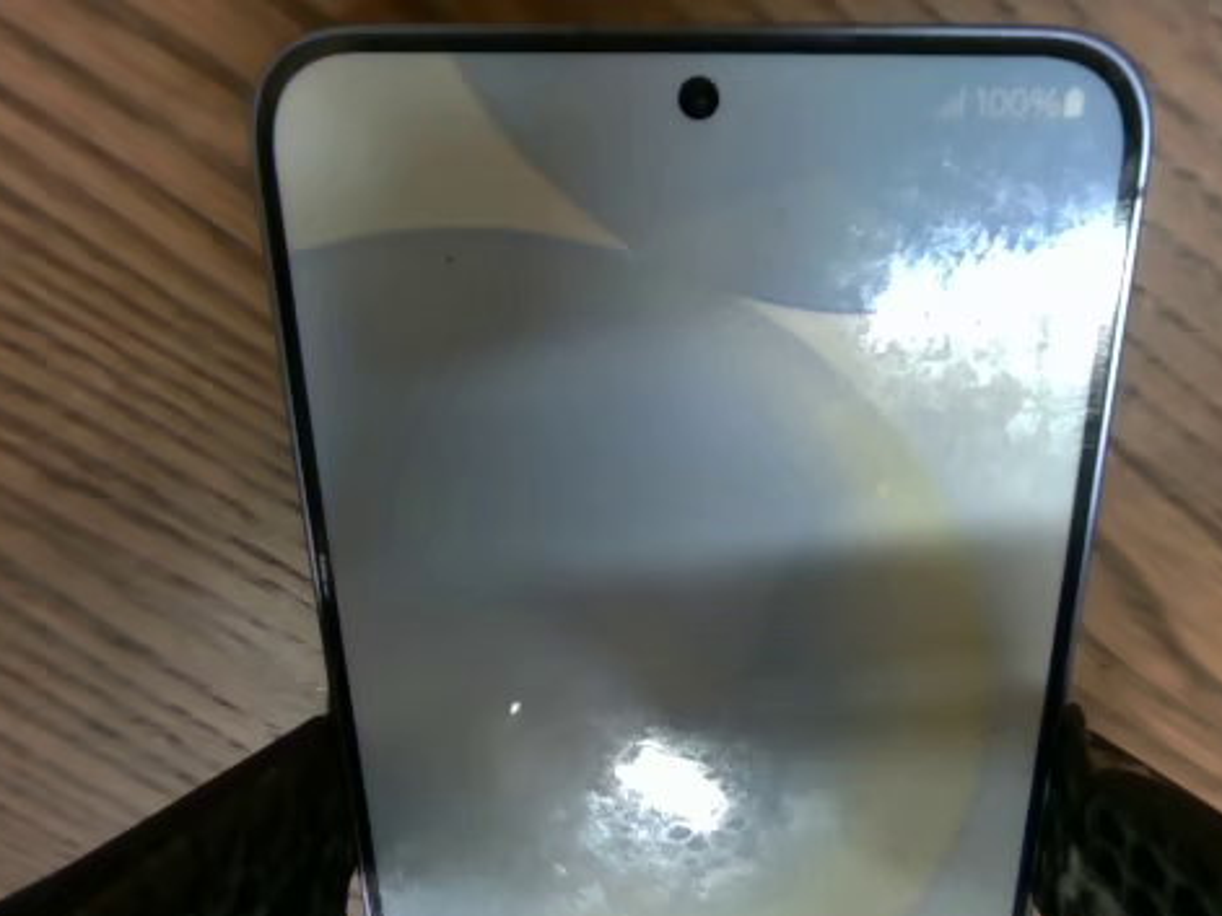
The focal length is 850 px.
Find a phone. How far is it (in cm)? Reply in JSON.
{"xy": [701, 273], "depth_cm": 7.3}
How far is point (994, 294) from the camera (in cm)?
7.5
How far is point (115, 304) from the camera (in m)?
0.08
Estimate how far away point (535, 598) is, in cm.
8.2
